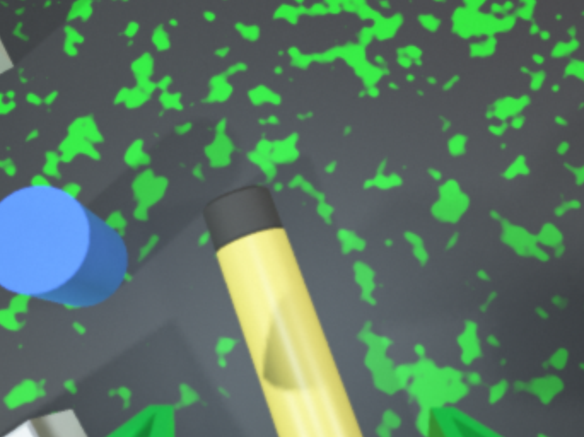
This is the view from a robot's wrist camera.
Along the viewing direction, how far away is the marker at pixel [303, 388]? (in cm) About 14.4 centimeters.
The spot at [461, 173] closer than 7 centimeters to the lens? Write 1 for yes and 0 for no. 0
Is the cylinder at pixel [53, 248] located more distant from the camera compared to the spot at [362, 284]? Write 1 for yes and 0 for no. 0
how far away is the spot at [420, 108] from the camera in this shot
(in cm) About 17.8 centimeters.
Need depth of the spot at [566, 7] from the camera. (in cm) About 18.5 centimeters.
